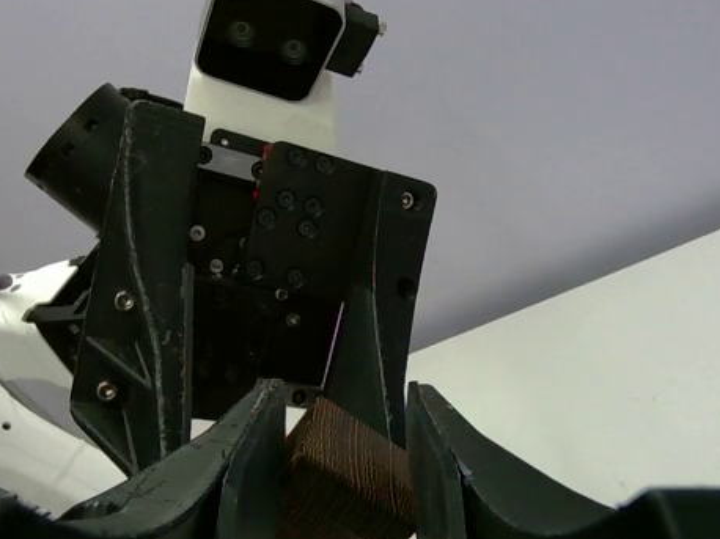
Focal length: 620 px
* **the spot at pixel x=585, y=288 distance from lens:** 76 cm
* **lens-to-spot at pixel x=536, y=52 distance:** 65 cm
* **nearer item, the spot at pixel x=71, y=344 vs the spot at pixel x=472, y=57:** the spot at pixel x=71, y=344
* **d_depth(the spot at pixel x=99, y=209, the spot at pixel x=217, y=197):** 4 cm
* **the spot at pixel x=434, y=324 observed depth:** 82 cm
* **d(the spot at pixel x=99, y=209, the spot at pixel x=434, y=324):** 61 cm
